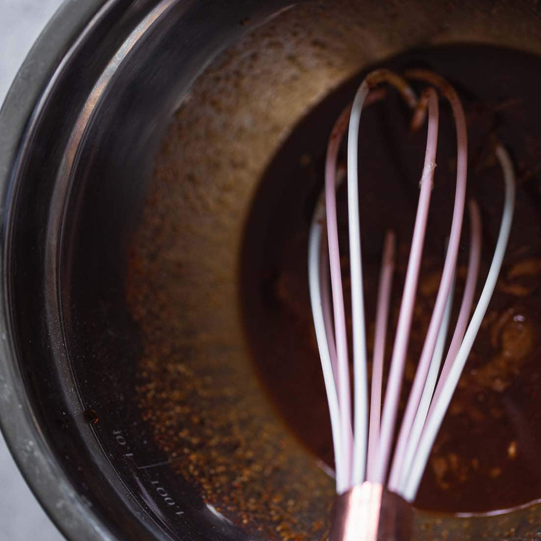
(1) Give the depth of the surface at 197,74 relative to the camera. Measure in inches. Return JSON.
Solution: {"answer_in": 15.3}
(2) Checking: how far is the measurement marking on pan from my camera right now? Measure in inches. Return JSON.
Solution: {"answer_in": 14.3}
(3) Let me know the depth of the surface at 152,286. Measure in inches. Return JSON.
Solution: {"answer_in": 15.6}
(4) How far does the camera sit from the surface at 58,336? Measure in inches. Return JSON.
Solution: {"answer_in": 13.9}
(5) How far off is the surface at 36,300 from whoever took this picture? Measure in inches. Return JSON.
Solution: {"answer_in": 13.6}
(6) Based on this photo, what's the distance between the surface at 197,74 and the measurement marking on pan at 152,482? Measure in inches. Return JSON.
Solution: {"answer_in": 4.3}
